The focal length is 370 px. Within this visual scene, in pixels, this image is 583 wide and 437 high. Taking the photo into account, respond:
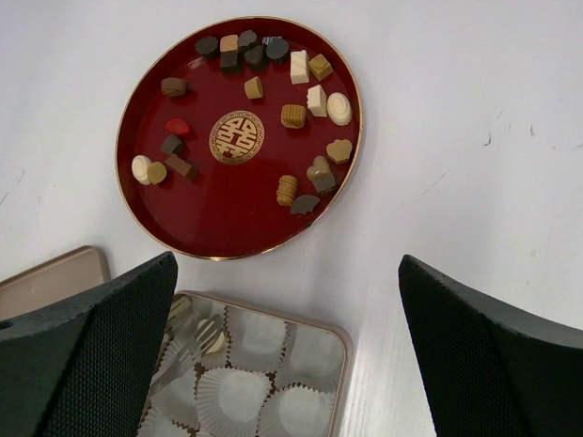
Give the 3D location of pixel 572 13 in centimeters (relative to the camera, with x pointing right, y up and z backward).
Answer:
(29.8, 21.8, -38.7)

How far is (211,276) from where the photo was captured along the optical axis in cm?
41.0

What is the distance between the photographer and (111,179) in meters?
0.47

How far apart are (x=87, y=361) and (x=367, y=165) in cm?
35.0

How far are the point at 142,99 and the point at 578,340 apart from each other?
0.51m

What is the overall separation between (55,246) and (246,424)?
12.92 inches

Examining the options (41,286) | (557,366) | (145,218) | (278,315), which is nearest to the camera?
(557,366)

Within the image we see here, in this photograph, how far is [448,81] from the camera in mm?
400

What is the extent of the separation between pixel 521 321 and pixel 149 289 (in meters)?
0.11

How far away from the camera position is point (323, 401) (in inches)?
13.06

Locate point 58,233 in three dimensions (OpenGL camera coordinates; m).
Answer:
(-0.301, -0.019, -0.473)

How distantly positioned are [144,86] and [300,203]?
0.27 m

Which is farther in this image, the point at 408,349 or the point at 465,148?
the point at 465,148

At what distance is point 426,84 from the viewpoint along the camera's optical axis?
0.41 meters

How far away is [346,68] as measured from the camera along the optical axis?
0.41m

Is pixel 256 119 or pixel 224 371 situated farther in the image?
pixel 256 119

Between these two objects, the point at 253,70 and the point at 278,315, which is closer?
the point at 278,315

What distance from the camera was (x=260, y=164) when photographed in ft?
1.39

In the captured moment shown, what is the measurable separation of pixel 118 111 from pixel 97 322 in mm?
482

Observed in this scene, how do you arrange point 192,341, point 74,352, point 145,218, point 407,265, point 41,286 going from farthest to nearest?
1. point 41,286
2. point 145,218
3. point 192,341
4. point 407,265
5. point 74,352

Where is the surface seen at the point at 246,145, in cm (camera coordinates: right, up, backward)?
(-5.2, 8.6, -43.4)

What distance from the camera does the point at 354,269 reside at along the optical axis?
37.5cm

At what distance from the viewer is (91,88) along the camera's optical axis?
1.710 ft
